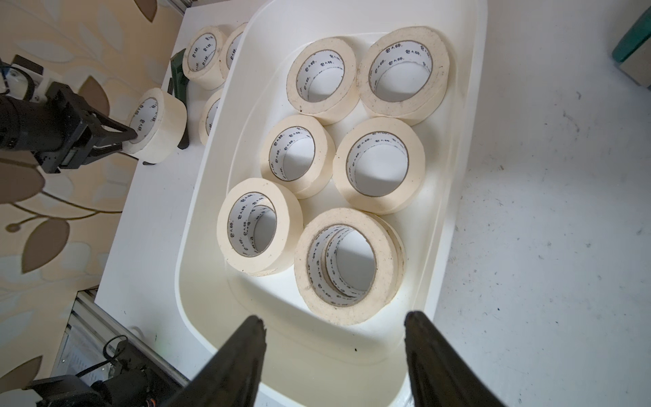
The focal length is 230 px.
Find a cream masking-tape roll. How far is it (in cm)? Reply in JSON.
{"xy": [412, 44], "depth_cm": 29.7}
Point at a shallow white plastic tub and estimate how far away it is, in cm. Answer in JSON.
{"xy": [329, 365], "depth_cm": 29.3}
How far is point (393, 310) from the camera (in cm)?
28.5
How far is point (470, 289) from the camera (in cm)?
26.2
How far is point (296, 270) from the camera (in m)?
0.265
